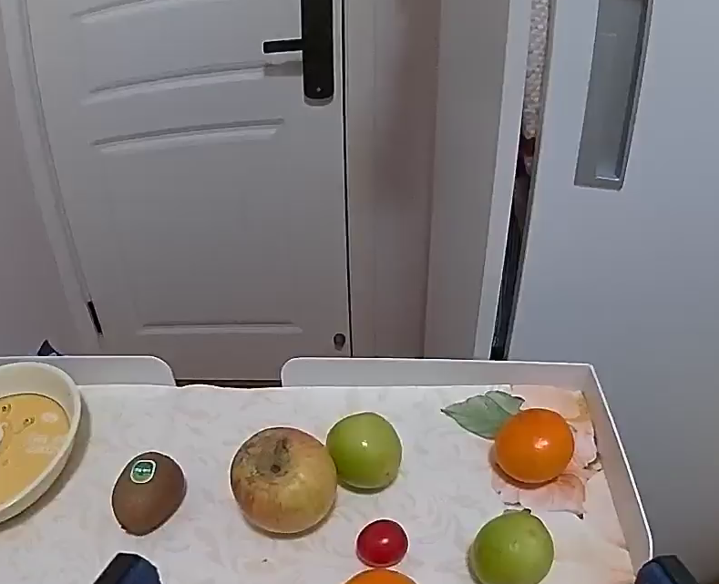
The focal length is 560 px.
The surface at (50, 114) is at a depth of 1.186 m.
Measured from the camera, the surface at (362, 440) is 0.373 m away.
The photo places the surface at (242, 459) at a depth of 0.348 m.
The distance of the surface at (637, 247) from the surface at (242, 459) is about 0.389 m.
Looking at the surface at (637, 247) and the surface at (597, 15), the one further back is the surface at (637, 247).
